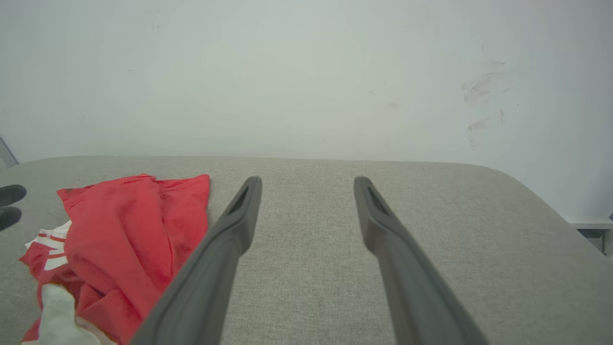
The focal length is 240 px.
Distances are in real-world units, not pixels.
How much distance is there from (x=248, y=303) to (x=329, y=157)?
1.564ft

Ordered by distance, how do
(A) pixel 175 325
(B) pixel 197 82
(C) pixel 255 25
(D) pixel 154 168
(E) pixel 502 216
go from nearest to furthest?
1. (A) pixel 175 325
2. (E) pixel 502 216
3. (D) pixel 154 168
4. (C) pixel 255 25
5. (B) pixel 197 82

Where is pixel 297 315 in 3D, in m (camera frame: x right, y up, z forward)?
(-0.007, -0.128, 0.204)

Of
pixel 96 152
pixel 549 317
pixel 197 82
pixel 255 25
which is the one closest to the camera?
pixel 549 317

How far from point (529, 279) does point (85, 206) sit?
0.486 meters

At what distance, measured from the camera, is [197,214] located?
28.5 cm

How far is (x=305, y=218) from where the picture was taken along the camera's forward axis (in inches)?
12.01

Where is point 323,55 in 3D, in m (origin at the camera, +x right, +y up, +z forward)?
(0.043, 0.257, 0.525)

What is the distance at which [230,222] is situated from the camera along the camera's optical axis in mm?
81

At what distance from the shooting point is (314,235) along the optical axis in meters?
0.281

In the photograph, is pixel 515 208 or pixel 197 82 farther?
pixel 197 82

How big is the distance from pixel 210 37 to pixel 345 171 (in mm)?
430

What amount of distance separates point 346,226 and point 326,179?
0.113 meters

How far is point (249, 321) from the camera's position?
199 mm

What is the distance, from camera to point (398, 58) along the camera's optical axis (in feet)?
1.685

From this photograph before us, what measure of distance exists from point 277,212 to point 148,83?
1.746 ft

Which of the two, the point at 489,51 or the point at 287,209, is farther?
the point at 489,51

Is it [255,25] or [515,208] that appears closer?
[515,208]

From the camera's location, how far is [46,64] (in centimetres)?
58.6

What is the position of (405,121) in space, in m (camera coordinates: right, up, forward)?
(0.249, 0.120, 0.579)

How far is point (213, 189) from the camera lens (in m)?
0.369

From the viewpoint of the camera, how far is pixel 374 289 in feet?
0.732

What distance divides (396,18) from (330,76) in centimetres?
17.5
